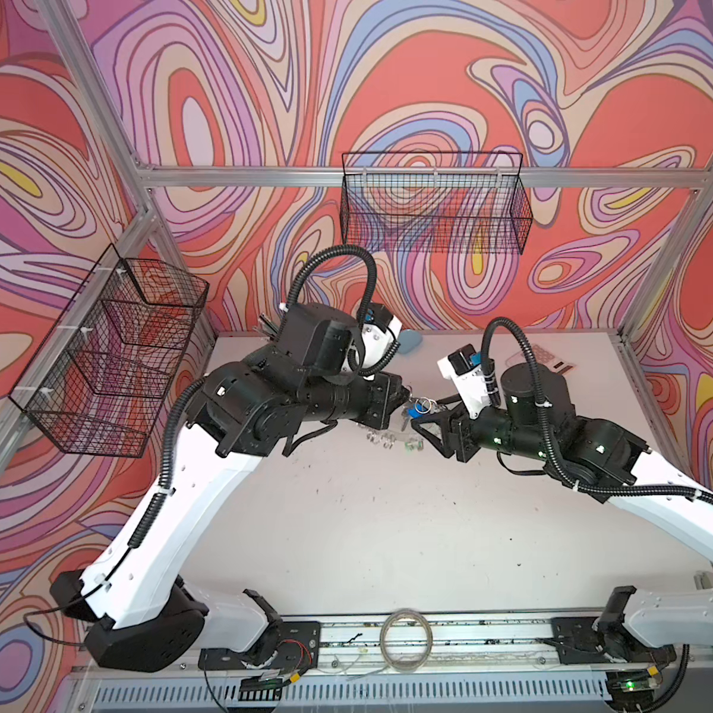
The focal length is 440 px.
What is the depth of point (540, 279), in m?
1.166
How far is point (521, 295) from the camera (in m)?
1.201
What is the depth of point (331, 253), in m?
0.412
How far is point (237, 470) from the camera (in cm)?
39.5
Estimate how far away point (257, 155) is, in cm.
91.4
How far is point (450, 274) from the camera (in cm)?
115.3
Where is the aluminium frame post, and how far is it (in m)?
(144, 169), 0.895 m
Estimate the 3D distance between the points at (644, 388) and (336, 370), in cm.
102.8
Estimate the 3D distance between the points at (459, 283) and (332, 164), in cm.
43.9
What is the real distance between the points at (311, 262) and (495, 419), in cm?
30.6
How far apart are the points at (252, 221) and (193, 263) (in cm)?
19.6
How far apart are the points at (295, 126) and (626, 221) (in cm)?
78.2
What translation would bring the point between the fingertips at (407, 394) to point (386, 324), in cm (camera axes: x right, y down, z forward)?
-2.7, -9.1, -6.9
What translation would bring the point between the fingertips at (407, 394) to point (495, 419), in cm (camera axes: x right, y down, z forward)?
11.4, 3.0, -4.8
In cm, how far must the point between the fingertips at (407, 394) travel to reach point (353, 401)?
13.0
